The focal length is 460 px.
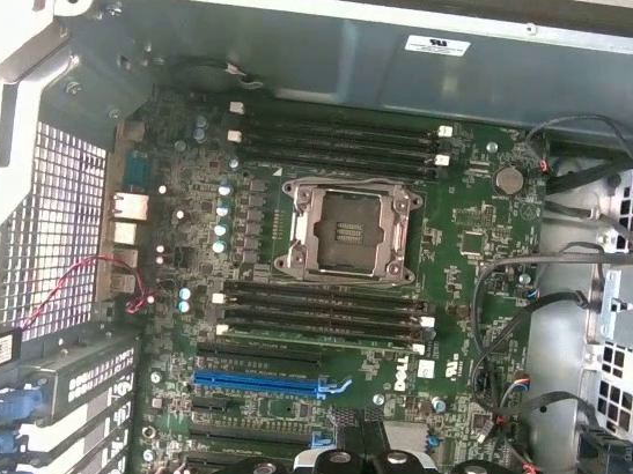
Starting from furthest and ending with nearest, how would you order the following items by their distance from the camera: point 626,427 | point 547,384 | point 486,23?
1. point 547,384
2. point 626,427
3. point 486,23

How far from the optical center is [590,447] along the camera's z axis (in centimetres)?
28.2

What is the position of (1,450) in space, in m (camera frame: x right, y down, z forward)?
(-0.152, 0.103, 0.220)

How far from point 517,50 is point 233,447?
31.9 cm

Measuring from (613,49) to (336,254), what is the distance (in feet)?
0.678

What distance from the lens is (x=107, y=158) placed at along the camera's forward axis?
309mm

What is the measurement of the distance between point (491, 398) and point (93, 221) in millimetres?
305

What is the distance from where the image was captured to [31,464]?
22.9 cm

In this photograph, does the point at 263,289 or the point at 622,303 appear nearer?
the point at 622,303

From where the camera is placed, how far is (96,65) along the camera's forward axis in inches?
9.23

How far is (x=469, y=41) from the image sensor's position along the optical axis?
0.720 ft

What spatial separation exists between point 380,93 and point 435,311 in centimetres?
16.2

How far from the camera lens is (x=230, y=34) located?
0.251m

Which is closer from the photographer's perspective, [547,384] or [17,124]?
[17,124]

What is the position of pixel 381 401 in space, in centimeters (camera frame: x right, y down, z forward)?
(4.9, 12.4, 33.6)

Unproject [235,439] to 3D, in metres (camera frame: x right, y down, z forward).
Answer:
(-0.060, 0.152, 0.335)

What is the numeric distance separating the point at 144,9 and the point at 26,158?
0.299 feet

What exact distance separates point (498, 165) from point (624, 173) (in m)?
0.102

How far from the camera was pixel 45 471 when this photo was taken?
23.2 cm

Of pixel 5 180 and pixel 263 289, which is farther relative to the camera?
pixel 263 289

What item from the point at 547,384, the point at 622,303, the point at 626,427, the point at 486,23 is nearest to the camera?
the point at 486,23

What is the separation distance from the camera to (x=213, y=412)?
33.1 centimetres

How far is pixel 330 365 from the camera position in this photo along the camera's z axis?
0.338 meters
